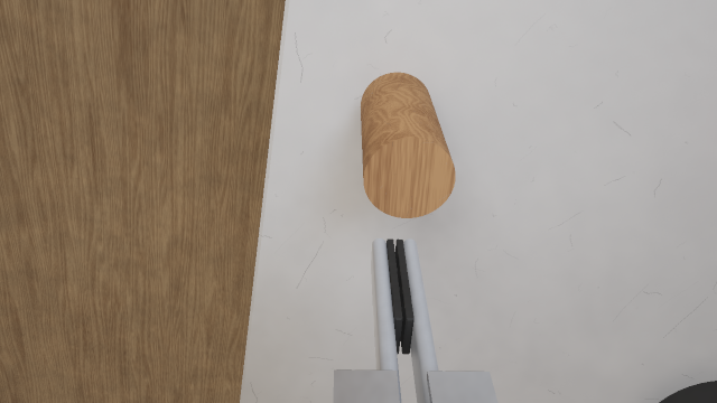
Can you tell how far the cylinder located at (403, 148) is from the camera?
20 cm.
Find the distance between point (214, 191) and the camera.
138 cm.
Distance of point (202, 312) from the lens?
159 cm.
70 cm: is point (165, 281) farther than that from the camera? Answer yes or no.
Yes.
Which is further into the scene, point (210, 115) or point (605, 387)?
Point (210, 115).
